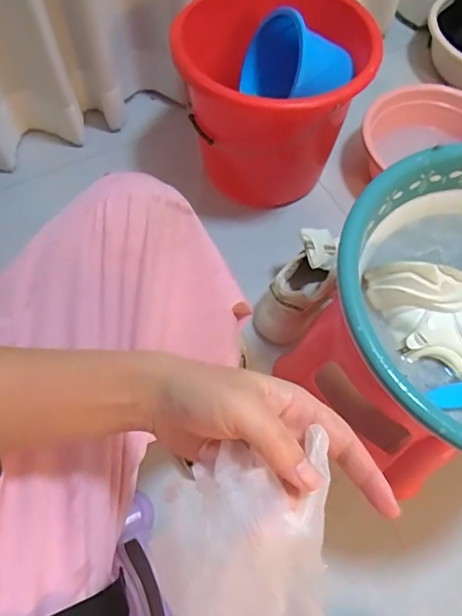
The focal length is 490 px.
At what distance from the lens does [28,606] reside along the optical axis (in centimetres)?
31.4

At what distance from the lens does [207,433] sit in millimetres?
267

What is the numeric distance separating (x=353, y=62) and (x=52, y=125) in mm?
612

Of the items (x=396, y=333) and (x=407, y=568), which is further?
(x=407, y=568)

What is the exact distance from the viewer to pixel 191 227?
47.9cm

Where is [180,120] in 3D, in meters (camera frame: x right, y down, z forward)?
(-0.114, -0.420, 1.082)

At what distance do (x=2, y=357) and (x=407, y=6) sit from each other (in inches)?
52.45

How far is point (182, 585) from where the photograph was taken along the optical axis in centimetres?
23.4

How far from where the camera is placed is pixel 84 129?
102.2 cm

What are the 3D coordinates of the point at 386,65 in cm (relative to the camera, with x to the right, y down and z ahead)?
(43.7, -68.3, 134.4)

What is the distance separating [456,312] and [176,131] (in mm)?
779

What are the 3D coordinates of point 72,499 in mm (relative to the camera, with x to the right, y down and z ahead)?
(-114, 138, 356)

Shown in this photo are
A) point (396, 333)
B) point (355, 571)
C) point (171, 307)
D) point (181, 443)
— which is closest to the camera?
point (181, 443)

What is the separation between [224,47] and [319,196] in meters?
0.349

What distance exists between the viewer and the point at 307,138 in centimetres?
78.9

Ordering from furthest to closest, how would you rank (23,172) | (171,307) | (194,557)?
(23,172)
(171,307)
(194,557)

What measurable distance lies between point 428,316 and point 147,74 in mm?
821

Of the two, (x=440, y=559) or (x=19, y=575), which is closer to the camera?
(x=19, y=575)

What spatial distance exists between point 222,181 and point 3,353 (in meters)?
0.699

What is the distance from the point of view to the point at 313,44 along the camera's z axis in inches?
32.38

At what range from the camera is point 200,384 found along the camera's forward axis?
0.269 meters

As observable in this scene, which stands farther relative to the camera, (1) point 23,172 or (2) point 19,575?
(1) point 23,172

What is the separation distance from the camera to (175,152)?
44.56 inches
